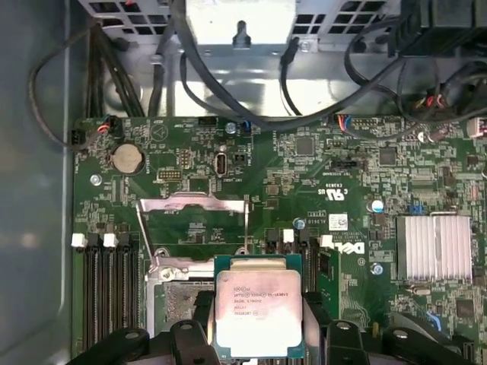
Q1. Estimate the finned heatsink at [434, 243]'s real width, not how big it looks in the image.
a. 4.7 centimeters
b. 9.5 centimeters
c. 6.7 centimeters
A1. a

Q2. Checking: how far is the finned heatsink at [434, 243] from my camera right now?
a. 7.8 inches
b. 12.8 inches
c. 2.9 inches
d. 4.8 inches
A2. a

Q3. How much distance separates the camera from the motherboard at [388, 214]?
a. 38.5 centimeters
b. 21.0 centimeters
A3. b

